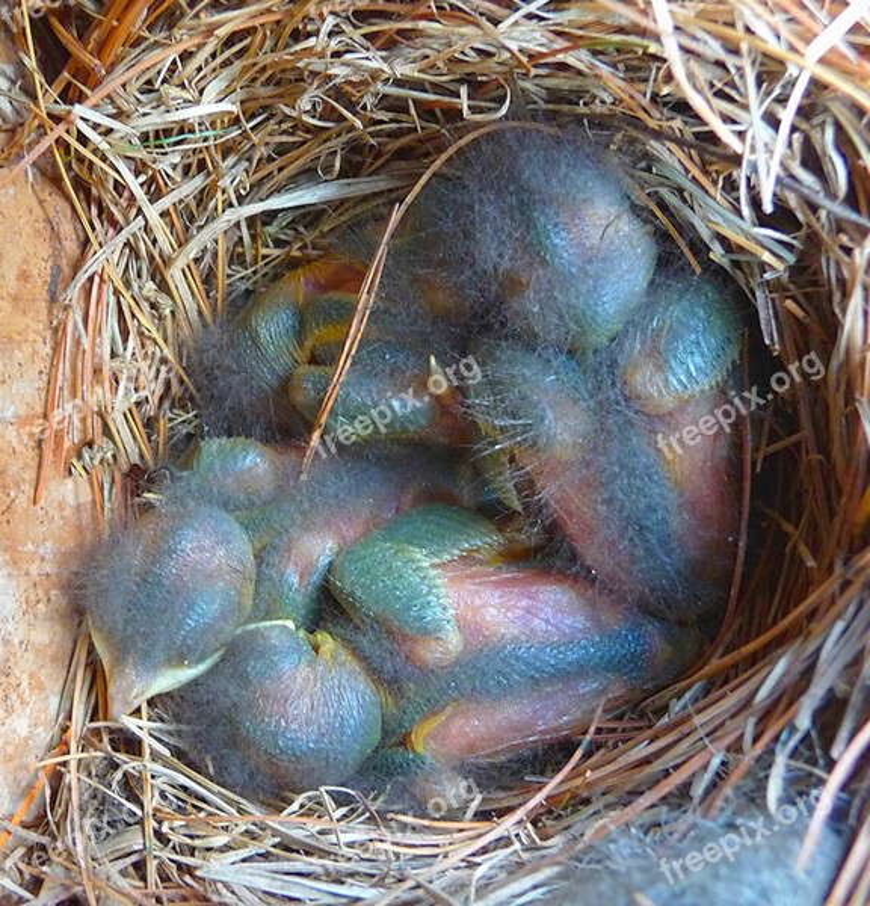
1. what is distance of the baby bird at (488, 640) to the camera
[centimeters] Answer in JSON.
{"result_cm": 15.6}
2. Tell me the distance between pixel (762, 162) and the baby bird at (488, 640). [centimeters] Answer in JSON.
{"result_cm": 5.8}
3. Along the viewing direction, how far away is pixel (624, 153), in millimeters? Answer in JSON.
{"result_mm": 153}
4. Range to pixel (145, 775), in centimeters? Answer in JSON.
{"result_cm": 14.9}
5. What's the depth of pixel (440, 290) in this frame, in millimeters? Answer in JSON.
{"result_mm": 160}
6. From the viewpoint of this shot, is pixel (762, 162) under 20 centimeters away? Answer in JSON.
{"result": true}
